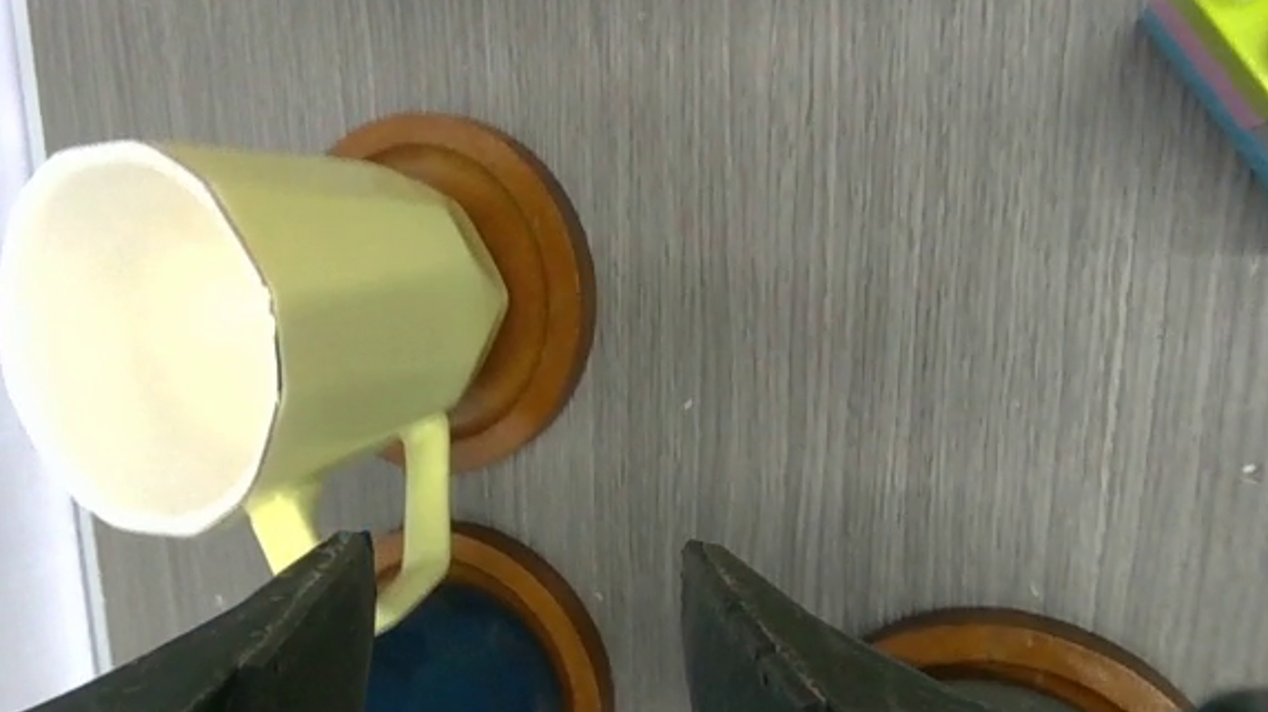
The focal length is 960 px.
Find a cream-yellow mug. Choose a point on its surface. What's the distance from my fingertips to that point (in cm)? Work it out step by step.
Where the fingertips would meet: pixel (524, 556), depth: about 14.9 cm
Cream-yellow mug: pixel (249, 300), depth: about 18.0 cm
Ahead = object depth - fingertip depth = 18.0 - 14.9 = 3.1 cm
Right of the fingertips: about -5.2 cm
Down from the fingertips: about -4.4 cm
Distance = sqrt(ahead^2 + right^2 + down^2) = sqrt(3.1^2 + (-5.2)^2 + (-4.4)^2) = 7.5 cm
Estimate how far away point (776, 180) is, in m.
0.25
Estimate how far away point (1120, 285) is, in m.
0.22
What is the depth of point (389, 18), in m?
0.29
